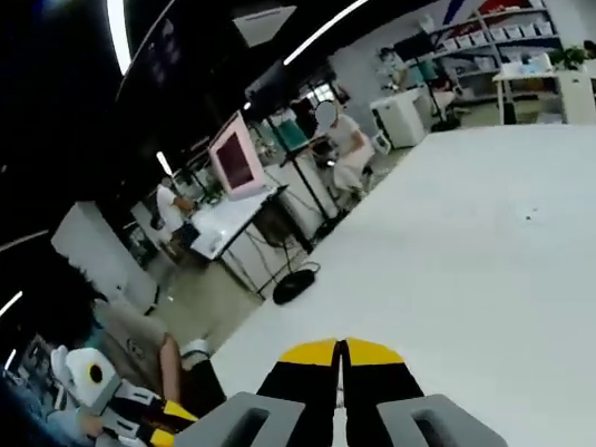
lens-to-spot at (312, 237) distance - 7.7 feet
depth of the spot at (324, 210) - 7.1 feet
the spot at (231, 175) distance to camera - 2.6 feet
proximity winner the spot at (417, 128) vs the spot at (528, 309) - the spot at (528, 309)
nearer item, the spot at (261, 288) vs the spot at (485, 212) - the spot at (485, 212)
